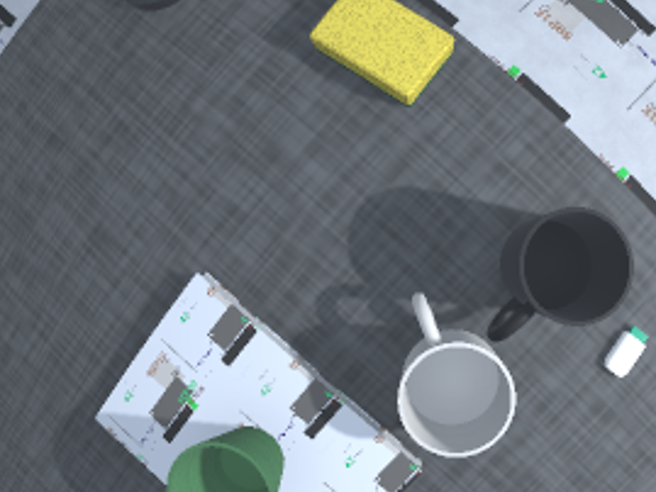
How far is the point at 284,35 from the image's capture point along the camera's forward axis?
488mm

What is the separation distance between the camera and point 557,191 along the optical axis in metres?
0.448

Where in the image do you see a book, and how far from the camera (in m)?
(271, 393), 0.458 m

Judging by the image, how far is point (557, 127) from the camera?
0.449 m

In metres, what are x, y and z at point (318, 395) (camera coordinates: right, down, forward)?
(-0.009, 0.118, 0.452)

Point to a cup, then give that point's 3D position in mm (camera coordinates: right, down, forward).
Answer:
(228, 485), at (-87, 194, 450)

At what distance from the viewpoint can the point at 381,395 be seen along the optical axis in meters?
0.466

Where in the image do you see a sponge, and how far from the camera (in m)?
[384,42], 0.439 m

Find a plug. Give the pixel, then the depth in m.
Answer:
(625, 351), 0.425 m

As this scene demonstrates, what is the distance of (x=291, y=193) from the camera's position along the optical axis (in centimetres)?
48.3

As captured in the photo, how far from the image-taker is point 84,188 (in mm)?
515

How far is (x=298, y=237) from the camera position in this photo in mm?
481

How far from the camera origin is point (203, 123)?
1.632ft

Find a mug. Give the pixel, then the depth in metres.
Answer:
[454, 390], 0.452 metres
